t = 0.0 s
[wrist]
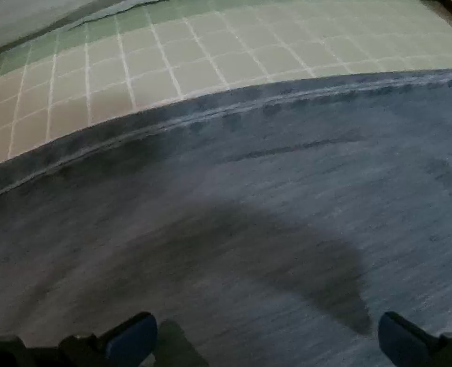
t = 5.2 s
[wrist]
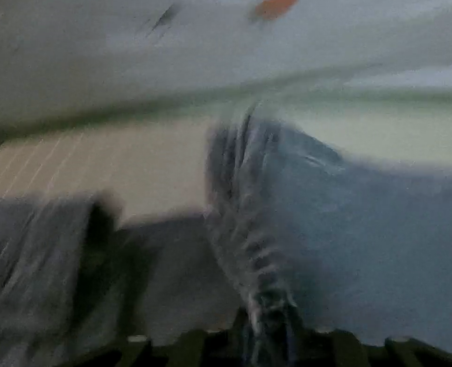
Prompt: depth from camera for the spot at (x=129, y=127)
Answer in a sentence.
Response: The distance from the camera to the spot at (x=129, y=127) comes out to 44.2 centimetres.

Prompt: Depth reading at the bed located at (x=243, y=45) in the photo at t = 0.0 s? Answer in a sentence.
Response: The depth at the bed located at (x=243, y=45) in the photo at t = 0.0 s is 31.3 centimetres.

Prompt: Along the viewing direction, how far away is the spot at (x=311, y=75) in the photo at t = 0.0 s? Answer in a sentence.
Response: In camera coordinates, the spot at (x=311, y=75) in the photo at t = 0.0 s has a depth of 28.0 centimetres.

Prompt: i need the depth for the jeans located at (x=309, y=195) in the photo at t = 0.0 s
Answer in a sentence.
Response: The jeans located at (x=309, y=195) in the photo at t = 0.0 s sits 18.3 centimetres from the camera.

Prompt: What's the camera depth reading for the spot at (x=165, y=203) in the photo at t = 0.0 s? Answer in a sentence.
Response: The spot at (x=165, y=203) in the photo at t = 0.0 s has a depth from the camera of 18.1 centimetres.

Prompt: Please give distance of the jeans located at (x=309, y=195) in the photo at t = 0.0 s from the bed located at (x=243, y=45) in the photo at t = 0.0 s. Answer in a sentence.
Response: The 3D distance between the jeans located at (x=309, y=195) in the photo at t = 0.0 s and the bed located at (x=243, y=45) in the photo at t = 0.0 s comes to 19.2 centimetres.

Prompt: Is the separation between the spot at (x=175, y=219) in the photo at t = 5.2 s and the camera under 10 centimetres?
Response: no

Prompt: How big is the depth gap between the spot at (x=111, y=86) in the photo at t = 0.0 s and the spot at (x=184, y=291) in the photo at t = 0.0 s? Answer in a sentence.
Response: The camera's distance to the spot at (x=111, y=86) in the photo at t = 0.0 s is greater than its distance to the spot at (x=184, y=291) in the photo at t = 0.0 s by 12.7 centimetres.

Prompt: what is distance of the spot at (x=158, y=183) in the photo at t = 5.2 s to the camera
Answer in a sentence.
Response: The image puts the spot at (x=158, y=183) in the photo at t = 5.2 s at a depth of 33.6 centimetres.

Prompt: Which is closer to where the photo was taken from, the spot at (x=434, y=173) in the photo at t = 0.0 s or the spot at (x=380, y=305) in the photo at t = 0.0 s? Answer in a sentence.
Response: Of the two, the spot at (x=434, y=173) in the photo at t = 0.0 s and the spot at (x=380, y=305) in the photo at t = 0.0 s, the one nearest the camera is the spot at (x=380, y=305) in the photo at t = 0.0 s.

